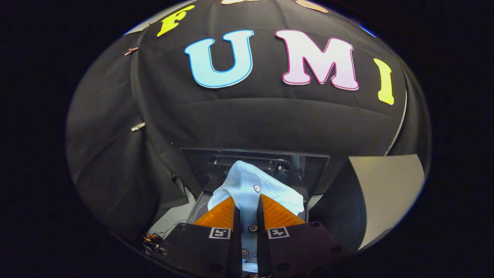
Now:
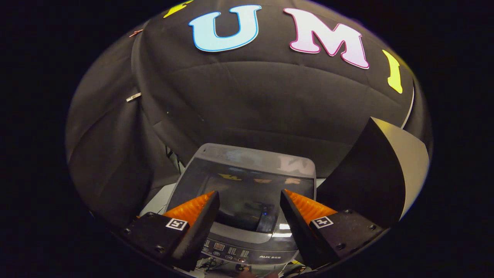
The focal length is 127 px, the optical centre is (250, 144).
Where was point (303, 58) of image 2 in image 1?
[295, 90]
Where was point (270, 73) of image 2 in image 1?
[266, 109]
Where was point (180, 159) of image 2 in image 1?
[185, 184]
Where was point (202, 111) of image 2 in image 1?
[206, 143]
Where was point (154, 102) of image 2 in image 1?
[158, 132]
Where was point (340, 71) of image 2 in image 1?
[330, 98]
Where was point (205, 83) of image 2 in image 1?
[207, 119]
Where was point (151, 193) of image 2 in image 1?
[158, 214]
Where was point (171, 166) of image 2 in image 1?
[177, 190]
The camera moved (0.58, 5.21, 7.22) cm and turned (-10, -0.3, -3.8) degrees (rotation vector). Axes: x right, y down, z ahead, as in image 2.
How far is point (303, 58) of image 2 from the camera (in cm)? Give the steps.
In image 1: (295, 90)
Lens distortion: too large to triangulate
Depth by eye ≈ 31.4 cm
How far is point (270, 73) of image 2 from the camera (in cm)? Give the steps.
In image 1: (266, 109)
Lens distortion: too large to triangulate
Depth by eye ≈ 38.8 cm
